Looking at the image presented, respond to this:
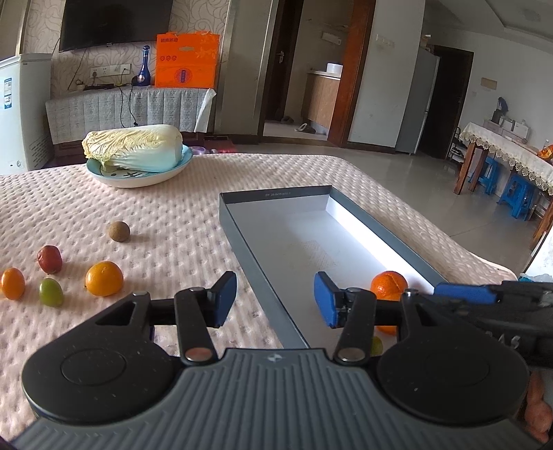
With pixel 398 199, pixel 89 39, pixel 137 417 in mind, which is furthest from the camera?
pixel 89 39

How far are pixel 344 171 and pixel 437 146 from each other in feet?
12.904

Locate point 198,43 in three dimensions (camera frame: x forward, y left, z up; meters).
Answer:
(1.288, 0.478, 1.072)

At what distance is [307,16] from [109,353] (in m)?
3.886

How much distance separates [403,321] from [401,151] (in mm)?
3589

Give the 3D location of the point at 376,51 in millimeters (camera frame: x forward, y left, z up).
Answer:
(2146, -1061, 1730)

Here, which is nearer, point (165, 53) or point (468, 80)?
point (165, 53)

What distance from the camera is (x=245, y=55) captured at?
5.890 feet

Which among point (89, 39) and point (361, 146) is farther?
point (361, 146)

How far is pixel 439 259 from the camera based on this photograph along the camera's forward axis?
0.324 metres

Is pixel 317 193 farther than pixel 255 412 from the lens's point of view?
Yes

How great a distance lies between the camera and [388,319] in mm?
91

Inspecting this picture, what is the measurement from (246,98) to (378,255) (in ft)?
6.663

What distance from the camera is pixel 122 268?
0.231 metres

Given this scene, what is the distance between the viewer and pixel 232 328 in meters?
0.201

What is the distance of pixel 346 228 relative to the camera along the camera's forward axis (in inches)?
13.99

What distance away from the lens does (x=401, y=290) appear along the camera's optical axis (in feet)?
0.711

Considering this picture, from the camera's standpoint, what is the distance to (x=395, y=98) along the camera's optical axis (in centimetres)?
256.0

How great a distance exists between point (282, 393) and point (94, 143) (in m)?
0.484

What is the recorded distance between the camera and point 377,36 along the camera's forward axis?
6.705 ft

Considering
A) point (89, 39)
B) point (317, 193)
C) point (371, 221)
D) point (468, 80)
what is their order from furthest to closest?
1. point (468, 80)
2. point (89, 39)
3. point (317, 193)
4. point (371, 221)

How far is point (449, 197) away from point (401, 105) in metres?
1.299

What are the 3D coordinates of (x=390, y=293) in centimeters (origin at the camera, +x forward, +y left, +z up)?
(21.5, -10.6, -7.0)
